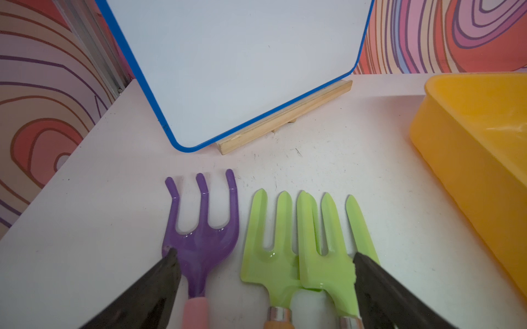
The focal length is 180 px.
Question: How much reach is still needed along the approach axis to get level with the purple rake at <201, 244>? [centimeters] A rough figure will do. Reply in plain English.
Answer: Moving straight along its axis, the tool tip reaches the level of the purple rake at <201, 244> after 6 cm.

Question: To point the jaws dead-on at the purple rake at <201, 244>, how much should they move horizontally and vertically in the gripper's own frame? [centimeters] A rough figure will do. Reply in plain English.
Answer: To line the gripper up with the purple rake at <201, 244> in its own frame, it should move 6 cm to the left and 5 cm down.

